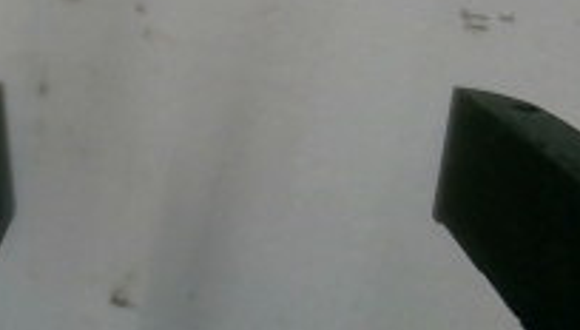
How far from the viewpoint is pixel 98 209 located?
19.9cm

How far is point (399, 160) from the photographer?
205 millimetres

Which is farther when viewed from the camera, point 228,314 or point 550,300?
point 228,314

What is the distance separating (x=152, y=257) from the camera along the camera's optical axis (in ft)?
0.67

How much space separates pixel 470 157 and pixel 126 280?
0.14 meters

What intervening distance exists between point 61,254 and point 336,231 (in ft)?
0.30

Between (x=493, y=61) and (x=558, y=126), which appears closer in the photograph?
(x=558, y=126)

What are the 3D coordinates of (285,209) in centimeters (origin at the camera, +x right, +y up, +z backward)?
(-0.2, -1.4, -20.5)

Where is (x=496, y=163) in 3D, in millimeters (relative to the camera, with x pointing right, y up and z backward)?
(29, 1, -97)

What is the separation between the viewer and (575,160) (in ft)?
0.28

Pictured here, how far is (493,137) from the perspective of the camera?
0.317ft

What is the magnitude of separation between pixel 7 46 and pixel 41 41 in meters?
0.01

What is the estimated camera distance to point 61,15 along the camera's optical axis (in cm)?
18.5

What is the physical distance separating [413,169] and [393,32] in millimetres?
43

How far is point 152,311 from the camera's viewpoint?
0.683ft

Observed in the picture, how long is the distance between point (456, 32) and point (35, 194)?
0.471 feet

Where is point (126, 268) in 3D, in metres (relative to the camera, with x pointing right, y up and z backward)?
(-0.055, -0.035, -0.204)

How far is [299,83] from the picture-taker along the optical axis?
197 mm

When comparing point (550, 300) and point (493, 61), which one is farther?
point (493, 61)

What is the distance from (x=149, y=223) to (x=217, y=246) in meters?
0.02

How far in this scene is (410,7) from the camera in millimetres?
195
